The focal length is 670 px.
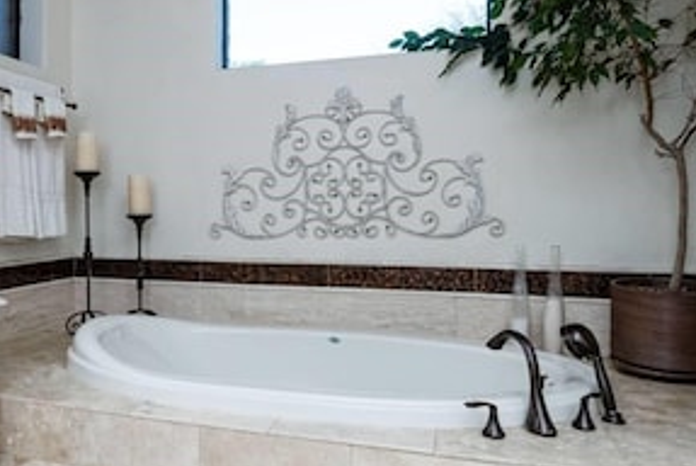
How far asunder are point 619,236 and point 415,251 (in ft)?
2.49

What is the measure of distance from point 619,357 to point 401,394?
0.76 m

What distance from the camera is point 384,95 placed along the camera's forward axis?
3.03 m

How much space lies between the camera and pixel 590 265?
116 inches

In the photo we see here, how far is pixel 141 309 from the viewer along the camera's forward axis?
313cm

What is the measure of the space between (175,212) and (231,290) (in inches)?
18.8

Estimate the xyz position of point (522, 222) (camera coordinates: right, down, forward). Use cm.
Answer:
(67, -5, 297)

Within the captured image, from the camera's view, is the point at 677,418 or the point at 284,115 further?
the point at 284,115

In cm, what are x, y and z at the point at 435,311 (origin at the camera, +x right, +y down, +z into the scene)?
(33, 33, 300)

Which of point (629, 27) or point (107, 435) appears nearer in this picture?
point (107, 435)

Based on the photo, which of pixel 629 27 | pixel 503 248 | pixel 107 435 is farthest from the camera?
pixel 503 248

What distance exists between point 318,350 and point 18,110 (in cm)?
163

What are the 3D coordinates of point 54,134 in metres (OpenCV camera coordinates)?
(-1.35, -0.45, 2.85)

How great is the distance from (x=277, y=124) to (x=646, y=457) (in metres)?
1.98

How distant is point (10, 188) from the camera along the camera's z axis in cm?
259

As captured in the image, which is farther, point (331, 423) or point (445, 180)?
point (445, 180)

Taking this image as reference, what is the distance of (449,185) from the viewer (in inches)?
118

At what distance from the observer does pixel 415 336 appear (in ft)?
9.23

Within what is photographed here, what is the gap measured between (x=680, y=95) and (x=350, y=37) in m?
1.29

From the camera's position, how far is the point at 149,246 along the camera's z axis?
10.5ft

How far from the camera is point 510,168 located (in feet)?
9.77

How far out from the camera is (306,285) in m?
3.09

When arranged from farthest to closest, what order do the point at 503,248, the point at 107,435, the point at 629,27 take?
the point at 503,248 > the point at 629,27 > the point at 107,435
